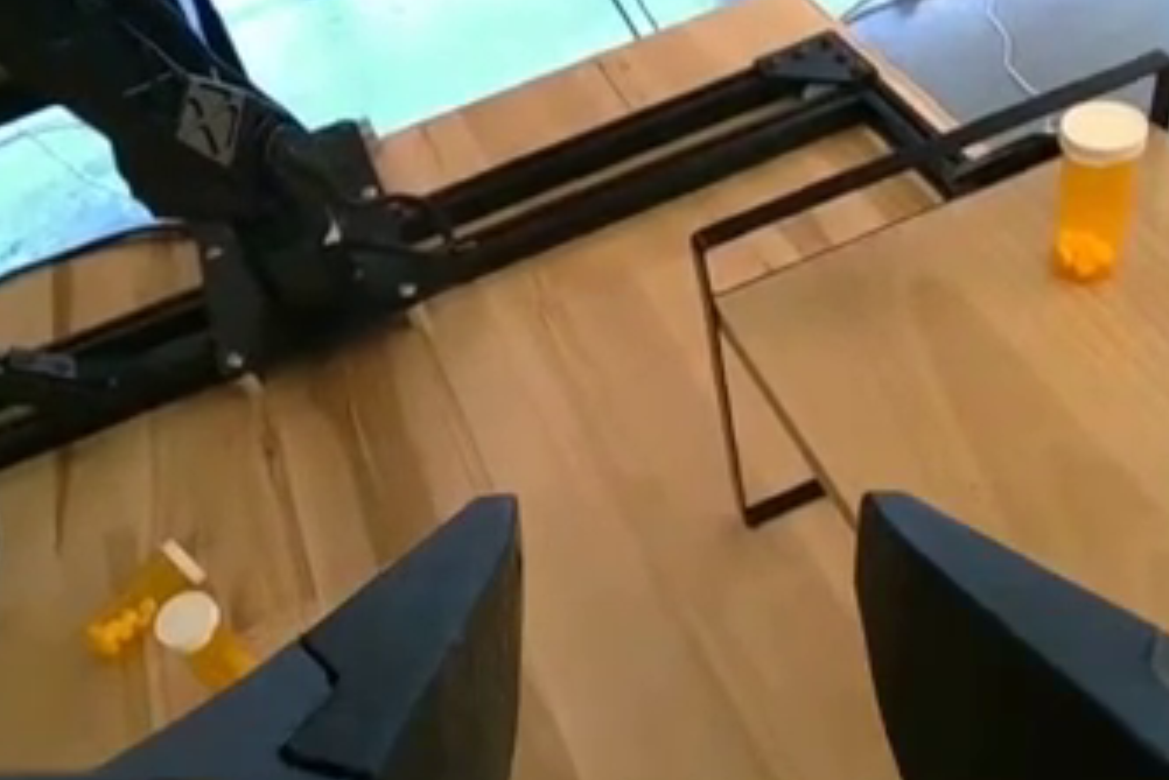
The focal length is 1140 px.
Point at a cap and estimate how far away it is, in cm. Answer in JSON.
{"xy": [1104, 127], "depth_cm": 37.1}
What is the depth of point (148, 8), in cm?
55.9
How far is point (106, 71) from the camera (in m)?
0.52
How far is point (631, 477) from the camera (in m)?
0.57
